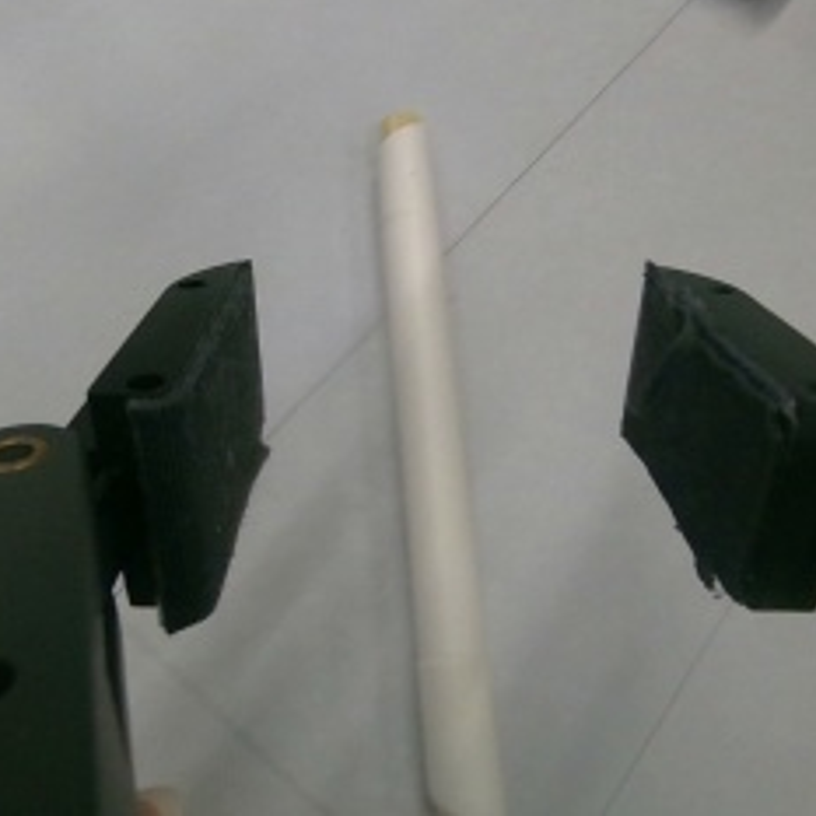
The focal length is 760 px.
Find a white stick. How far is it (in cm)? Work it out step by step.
Position in the image: (429, 450)
Edges: (401, 469), (464, 462)
Apparent span = √((464 − 401)² + (469 − 462)²) = 63 px
True span ≈ 1.2 cm
Depth = focal length × true span / apparent span = 760 × 1.2 / 63 = 14.5 cm
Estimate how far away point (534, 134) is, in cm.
18.6
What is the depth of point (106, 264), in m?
0.163
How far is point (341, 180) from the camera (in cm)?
17.6
